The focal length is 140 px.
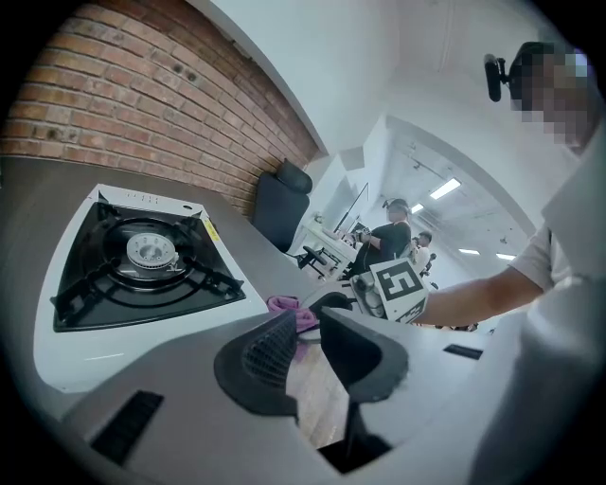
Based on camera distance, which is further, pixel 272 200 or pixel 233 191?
pixel 272 200

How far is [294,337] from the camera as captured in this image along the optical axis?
0.10 m

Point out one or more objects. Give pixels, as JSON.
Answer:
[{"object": "stove", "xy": [143, 270]}]

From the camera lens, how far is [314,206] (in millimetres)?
1408

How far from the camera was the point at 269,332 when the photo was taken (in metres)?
0.07

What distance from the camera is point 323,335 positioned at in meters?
0.10

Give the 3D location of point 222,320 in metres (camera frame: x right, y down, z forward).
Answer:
(-0.092, 0.091, 0.133)

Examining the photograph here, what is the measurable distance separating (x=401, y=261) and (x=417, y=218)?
18.555 ft

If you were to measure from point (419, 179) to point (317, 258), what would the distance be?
11.905 feet

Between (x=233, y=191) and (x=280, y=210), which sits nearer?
(x=233, y=191)

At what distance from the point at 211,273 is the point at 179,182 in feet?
2.27

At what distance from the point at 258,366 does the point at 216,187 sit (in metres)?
0.89

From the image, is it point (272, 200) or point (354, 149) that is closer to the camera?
point (272, 200)

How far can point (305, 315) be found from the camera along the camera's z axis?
0.590ft

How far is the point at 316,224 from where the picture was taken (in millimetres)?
1446

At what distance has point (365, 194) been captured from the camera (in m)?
2.51

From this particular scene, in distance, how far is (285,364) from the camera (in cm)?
8.8

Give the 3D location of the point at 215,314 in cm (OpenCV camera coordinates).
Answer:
(-10.0, 8.4, 13.2)
